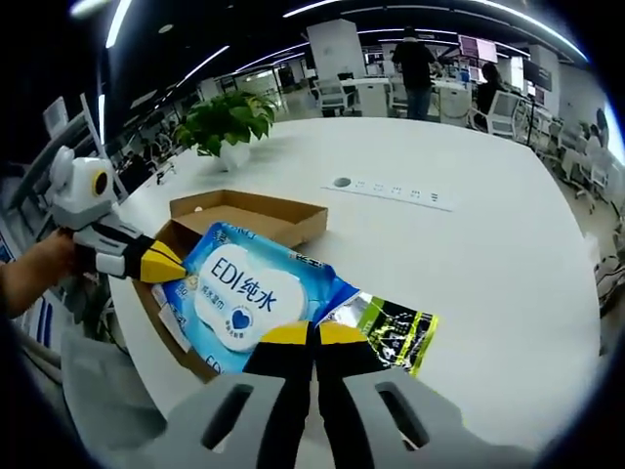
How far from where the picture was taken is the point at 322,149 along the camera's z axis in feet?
2.10

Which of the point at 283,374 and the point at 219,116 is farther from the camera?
the point at 219,116

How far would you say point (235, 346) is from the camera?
0.12m

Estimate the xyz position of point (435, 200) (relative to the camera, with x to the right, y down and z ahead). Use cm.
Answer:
(24.4, -6.0, 35.9)

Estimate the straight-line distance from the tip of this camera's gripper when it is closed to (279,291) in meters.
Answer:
0.04

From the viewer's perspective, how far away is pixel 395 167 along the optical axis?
475 millimetres

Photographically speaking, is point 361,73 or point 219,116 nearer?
point 219,116

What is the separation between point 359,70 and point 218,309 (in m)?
5.71

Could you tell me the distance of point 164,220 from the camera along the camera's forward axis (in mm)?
581

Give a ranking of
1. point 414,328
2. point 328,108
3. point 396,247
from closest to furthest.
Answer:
point 414,328 < point 396,247 < point 328,108

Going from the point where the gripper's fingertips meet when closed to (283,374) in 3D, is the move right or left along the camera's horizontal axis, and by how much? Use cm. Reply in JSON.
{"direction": "left", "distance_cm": 2.2}

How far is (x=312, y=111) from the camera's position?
13.805ft

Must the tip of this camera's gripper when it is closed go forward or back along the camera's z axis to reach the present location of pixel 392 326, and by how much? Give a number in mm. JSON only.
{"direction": "forward", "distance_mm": 92}

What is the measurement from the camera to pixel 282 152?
704 mm

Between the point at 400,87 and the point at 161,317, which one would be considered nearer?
the point at 161,317

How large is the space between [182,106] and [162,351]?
7098mm

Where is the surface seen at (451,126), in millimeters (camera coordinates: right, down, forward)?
(583, -440, 640)

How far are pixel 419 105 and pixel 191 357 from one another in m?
2.90

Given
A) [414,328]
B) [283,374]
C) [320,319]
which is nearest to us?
[283,374]

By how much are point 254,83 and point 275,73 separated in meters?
0.72

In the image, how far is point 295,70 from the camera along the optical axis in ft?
14.86

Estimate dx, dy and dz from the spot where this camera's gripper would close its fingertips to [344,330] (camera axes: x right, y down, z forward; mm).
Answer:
(4, -5, -33)

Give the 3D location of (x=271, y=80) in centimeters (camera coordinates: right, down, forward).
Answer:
(-120.9, -440.2, 477.1)

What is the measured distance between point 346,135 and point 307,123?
346 millimetres

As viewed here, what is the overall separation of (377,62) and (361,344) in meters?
5.92

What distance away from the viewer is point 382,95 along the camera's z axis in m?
2.31

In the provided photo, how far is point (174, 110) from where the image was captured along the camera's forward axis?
14.789ft
